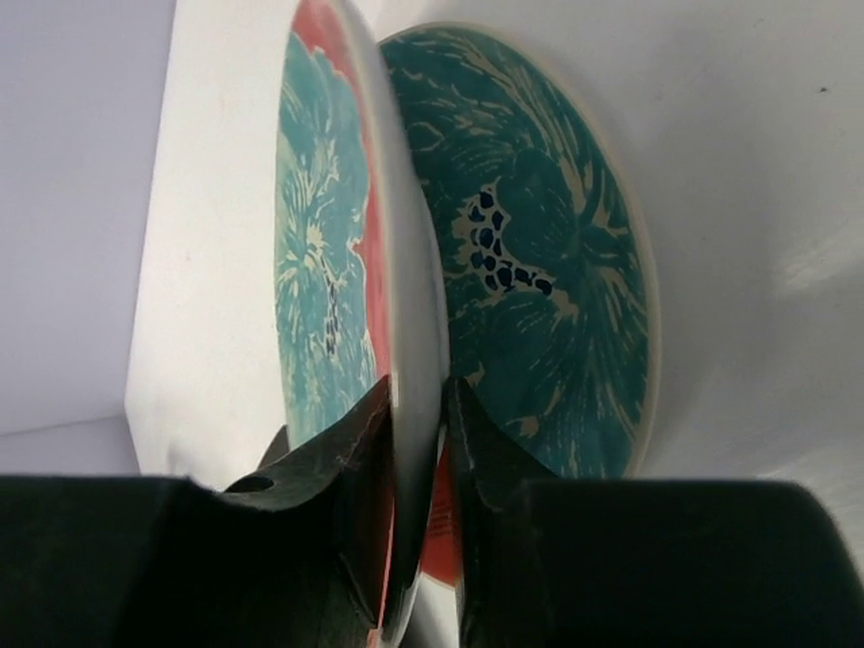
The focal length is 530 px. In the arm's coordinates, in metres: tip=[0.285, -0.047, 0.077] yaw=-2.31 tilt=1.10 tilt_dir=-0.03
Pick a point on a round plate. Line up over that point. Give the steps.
Round plate: pixel (343, 340)
Spot straight below the gripper: (541, 365)
Offset right in the image ≈ -0.084 m
Offset up in the image ≈ 0.000 m
Image right, in the arm's axes = (cos(yaw), sin(yaw)) = (cos(-2.31), sin(-2.31)) = (-0.674, -0.739)
Image up, in the arm's axes = (-sin(yaw), cos(yaw)) = (0.739, -0.674)
Move = offset right · image right + offset up · image up = -0.084 · (-0.674, -0.739) + 0.000 · (0.739, -0.674) = (0.057, 0.062) m
New position = tip + move = (0.285, -0.047) + (0.057, 0.062) = (0.342, 0.015) m
Length of the move = √(0.057² + 0.062²) = 0.084 m
Lined up before the move (within 0.02 m)? 0.084 ≥ 0.02, so no
